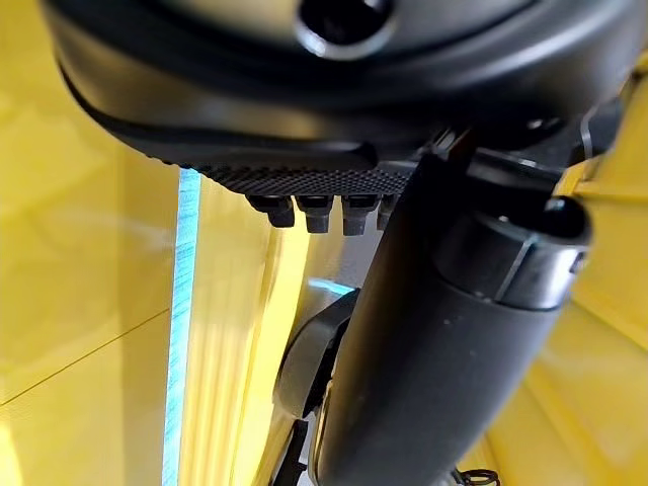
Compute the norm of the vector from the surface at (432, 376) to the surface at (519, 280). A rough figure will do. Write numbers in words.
Three centimetres.

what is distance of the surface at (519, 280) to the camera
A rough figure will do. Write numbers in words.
Six centimetres.

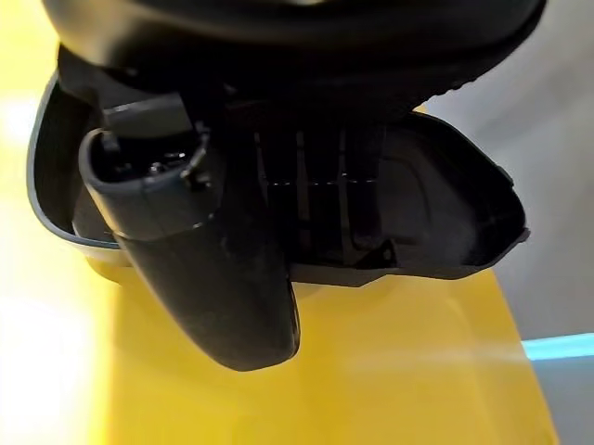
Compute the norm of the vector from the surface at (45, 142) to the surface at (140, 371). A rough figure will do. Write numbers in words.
Twelve centimetres.

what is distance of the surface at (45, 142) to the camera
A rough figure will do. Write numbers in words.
Thirteen centimetres.

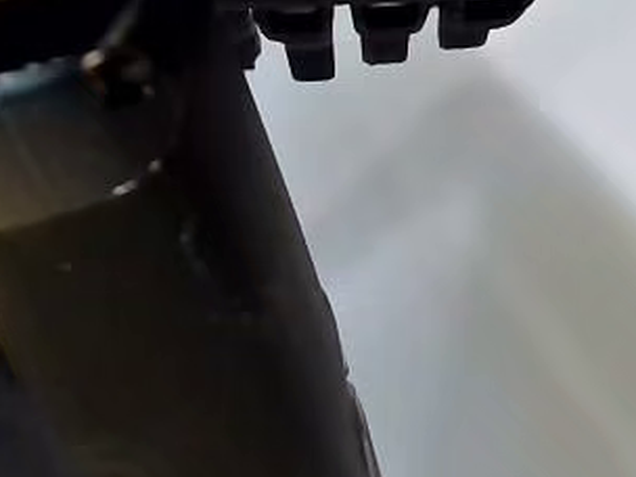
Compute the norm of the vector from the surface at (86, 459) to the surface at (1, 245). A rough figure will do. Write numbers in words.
Three centimetres.

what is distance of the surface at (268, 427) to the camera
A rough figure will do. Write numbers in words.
Eight centimetres.

